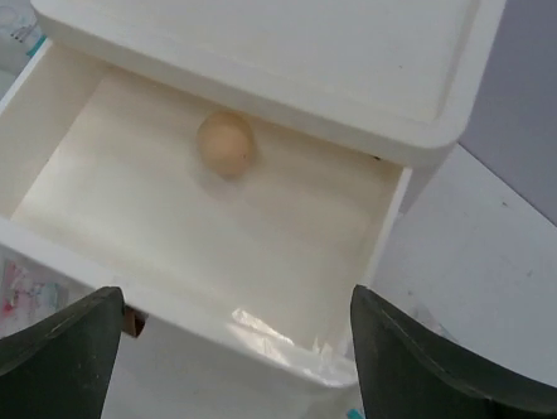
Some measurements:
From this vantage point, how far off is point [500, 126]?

roughly 529mm

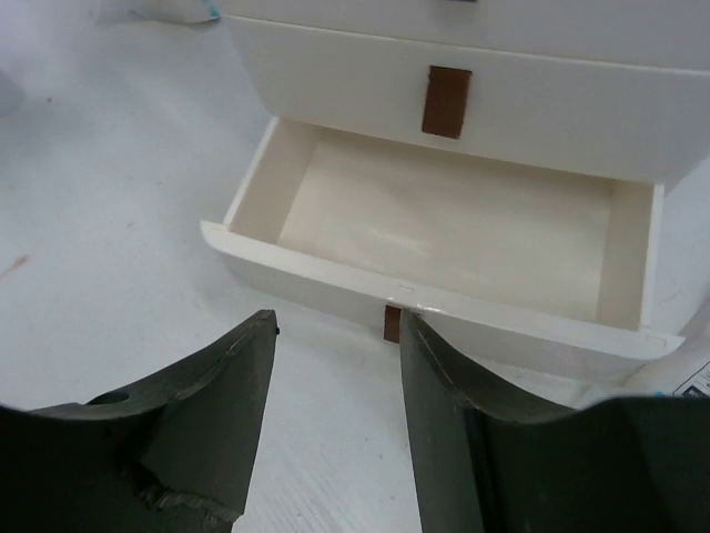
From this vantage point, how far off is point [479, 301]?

roughly 227mm

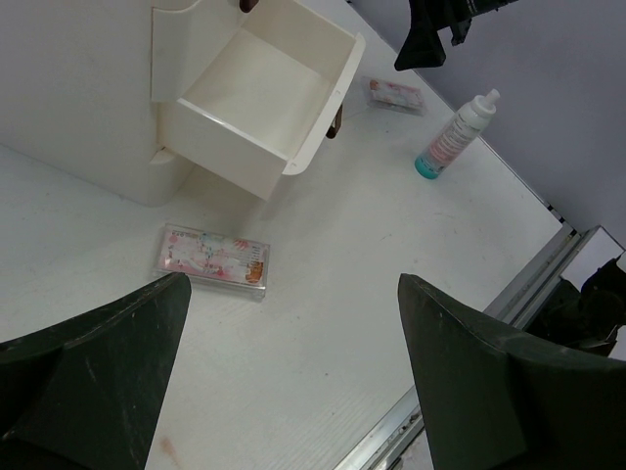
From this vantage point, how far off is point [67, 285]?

roughly 356mm

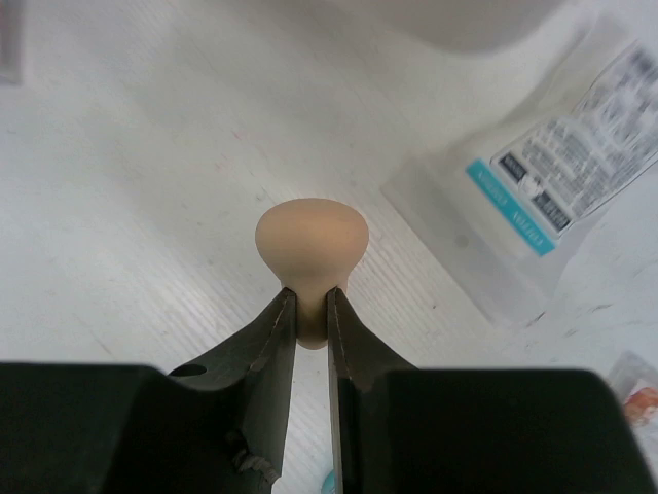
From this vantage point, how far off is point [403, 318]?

roughly 249mm

